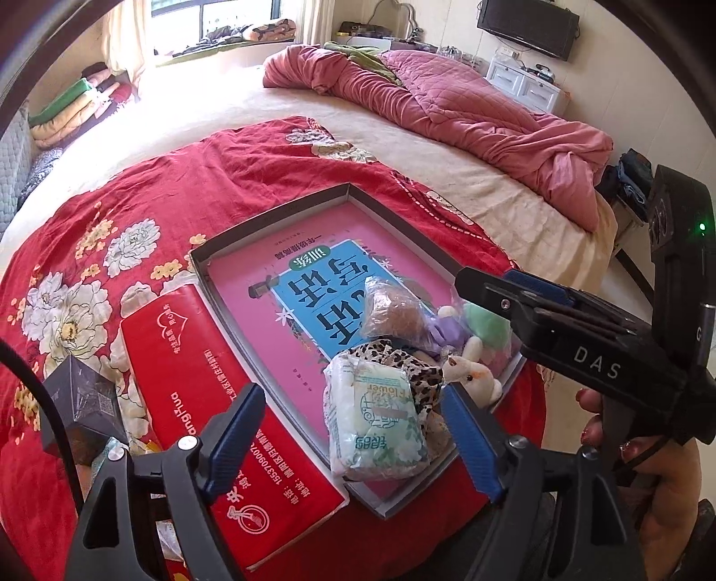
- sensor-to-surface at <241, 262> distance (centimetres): 27.7
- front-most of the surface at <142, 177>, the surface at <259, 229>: surface at <259, 229>
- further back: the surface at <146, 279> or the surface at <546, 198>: surface at <546, 198>
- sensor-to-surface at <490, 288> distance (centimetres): 13.0
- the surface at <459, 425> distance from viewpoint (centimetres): 9.5
